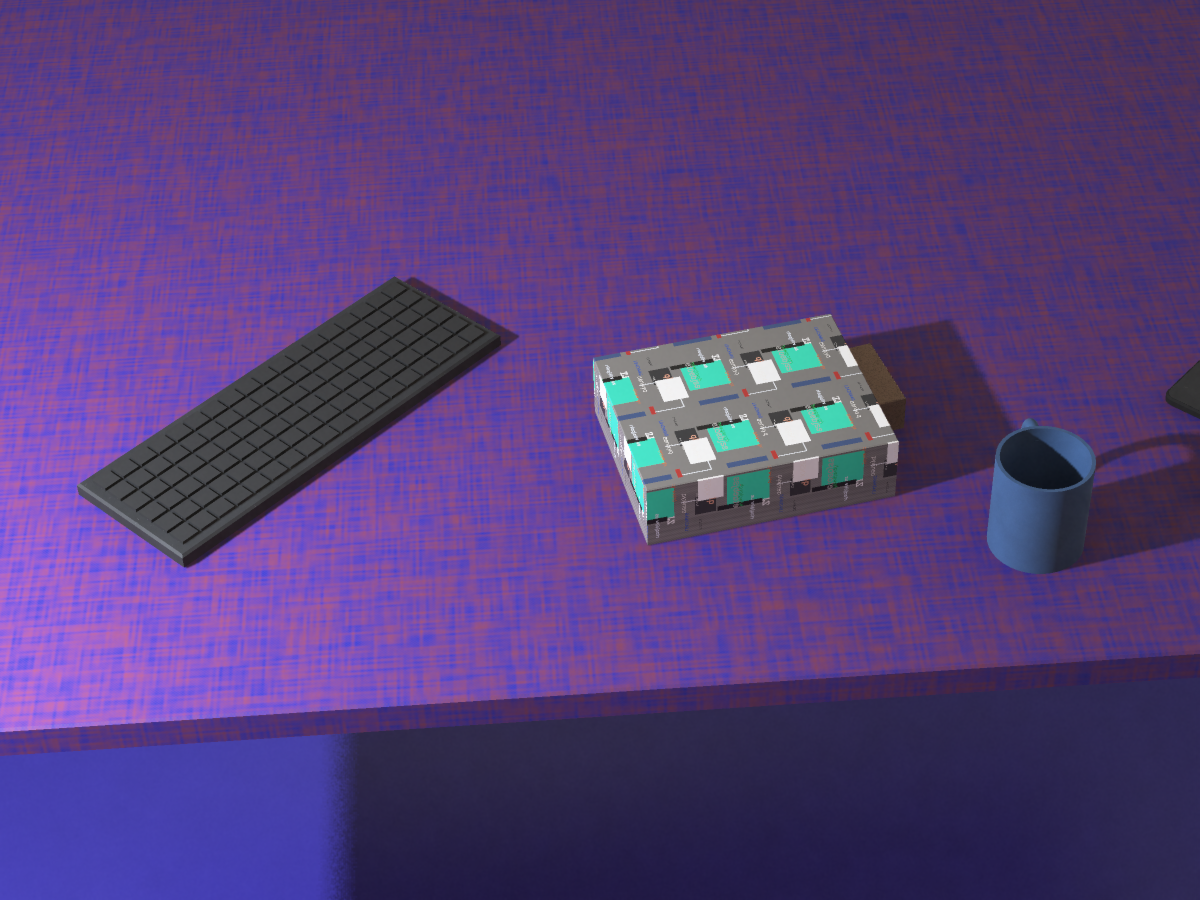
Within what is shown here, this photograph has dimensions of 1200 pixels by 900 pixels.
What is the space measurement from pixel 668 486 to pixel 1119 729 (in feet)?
3.478

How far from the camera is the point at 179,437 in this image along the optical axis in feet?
6.437

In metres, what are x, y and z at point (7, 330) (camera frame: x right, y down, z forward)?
(-0.519, -0.105, 2.101)

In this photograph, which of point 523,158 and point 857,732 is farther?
point 857,732

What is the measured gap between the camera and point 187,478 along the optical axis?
1.924 metres

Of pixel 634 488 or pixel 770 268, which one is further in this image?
pixel 770 268

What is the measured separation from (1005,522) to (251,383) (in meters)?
0.639

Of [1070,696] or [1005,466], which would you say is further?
[1070,696]

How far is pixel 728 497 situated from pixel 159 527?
1.469 feet

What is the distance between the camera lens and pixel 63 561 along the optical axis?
1.881 m

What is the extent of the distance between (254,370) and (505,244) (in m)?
0.280

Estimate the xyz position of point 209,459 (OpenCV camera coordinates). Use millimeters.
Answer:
(-316, 8, 1941)

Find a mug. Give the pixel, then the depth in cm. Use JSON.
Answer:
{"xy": [1037, 514], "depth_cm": 180.1}

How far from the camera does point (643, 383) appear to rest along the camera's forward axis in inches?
76.03

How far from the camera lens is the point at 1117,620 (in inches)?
70.94

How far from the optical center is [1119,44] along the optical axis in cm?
239.3

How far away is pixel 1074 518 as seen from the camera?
1.810 metres

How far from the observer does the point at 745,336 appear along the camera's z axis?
1.972m
